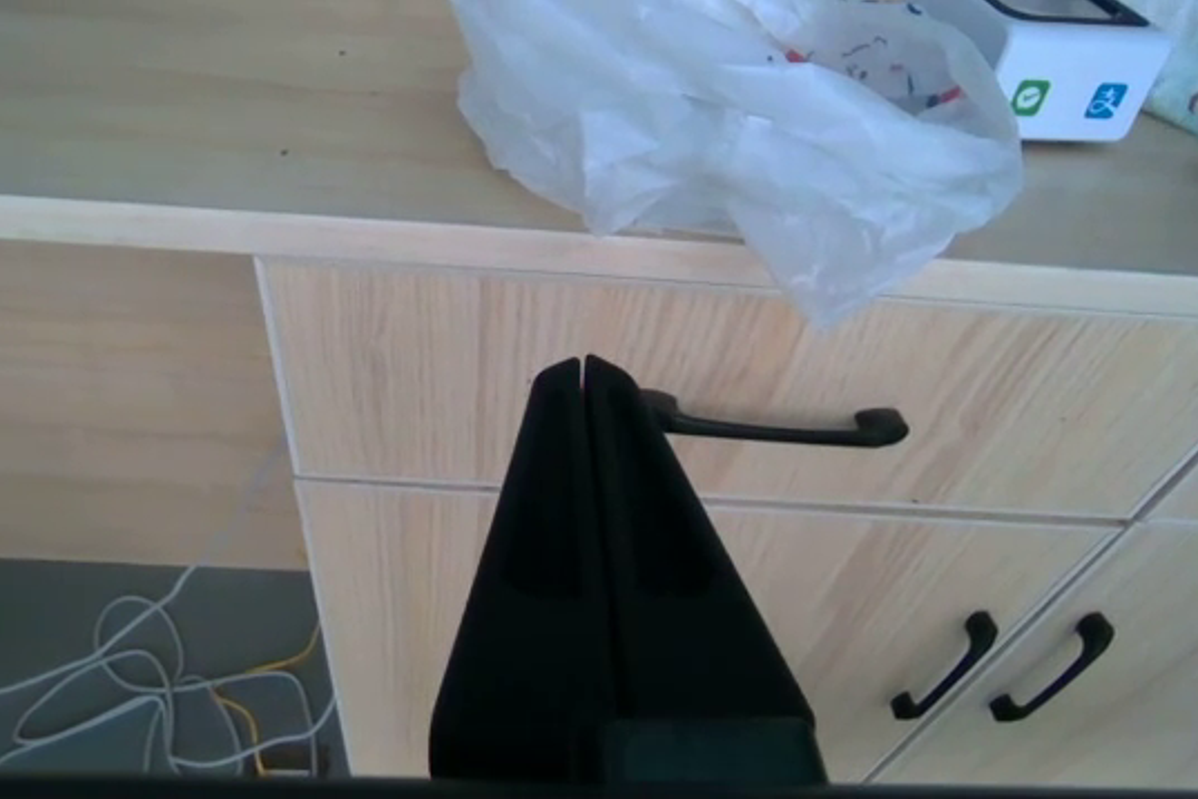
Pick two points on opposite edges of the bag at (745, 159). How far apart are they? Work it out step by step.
Real size ~ 18.0 cm
Edge pixels: (491, 159), (1020, 159)
Apparent size = 1020 - 491 = 529 px
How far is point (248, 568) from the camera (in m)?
1.169
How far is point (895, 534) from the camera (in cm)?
39.0
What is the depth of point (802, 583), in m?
0.419
